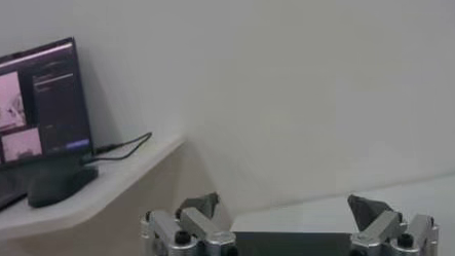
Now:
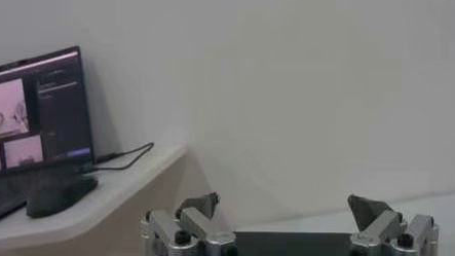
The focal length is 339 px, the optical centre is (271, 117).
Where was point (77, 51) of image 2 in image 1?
[72, 43]
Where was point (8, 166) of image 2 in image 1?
[7, 159]
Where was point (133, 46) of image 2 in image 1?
[127, 36]
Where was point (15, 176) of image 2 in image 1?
[14, 169]
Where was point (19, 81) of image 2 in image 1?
[14, 74]
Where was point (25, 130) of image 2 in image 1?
[21, 123]
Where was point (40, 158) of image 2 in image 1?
[39, 151]
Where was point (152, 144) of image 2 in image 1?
[150, 134]
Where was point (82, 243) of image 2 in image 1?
[84, 234]
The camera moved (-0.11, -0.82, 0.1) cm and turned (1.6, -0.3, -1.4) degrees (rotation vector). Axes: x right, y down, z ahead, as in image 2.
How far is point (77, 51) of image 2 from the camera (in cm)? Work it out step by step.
Same point in image 1: (72, 43)
Lens distortion: small
Without the rotation = (72, 43) rotated by (-1.6, 0.3, 1.4) degrees = (77, 48)
Parallax in y = 48 - 51 = -3 px, too small to triangulate
Estimated depth ~ 71.1 cm
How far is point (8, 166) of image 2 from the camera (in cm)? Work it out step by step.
Same point in image 1: (7, 159)
Lens distortion: small
Without the rotation = (7, 159) rotated by (-1.6, 0.3, 1.4) degrees = (8, 162)
Parallax in y = 162 - 166 = -4 px, too small to triangulate
Estimated depth ~ 74.2 cm
